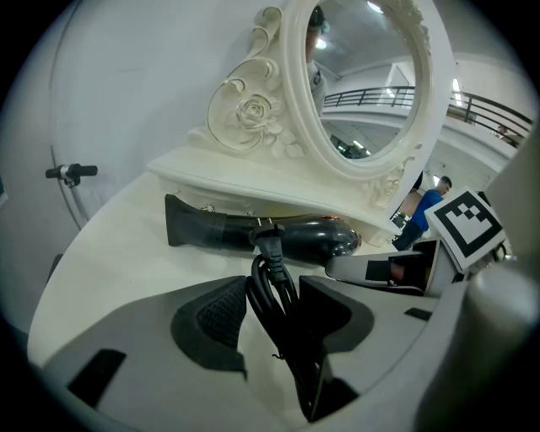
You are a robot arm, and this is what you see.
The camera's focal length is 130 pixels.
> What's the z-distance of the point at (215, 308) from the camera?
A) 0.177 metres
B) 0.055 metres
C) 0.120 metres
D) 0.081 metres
B) 0.055 metres
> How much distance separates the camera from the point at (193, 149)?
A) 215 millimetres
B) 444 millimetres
A) 215 millimetres
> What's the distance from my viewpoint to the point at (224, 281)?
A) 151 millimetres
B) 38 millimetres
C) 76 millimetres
C) 76 millimetres
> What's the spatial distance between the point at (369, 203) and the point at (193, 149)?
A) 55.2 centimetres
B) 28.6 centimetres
A) 55.2 centimetres
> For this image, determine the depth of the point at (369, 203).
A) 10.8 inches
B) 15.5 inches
B) 15.5 inches
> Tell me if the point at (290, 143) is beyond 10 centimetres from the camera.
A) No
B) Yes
B) Yes
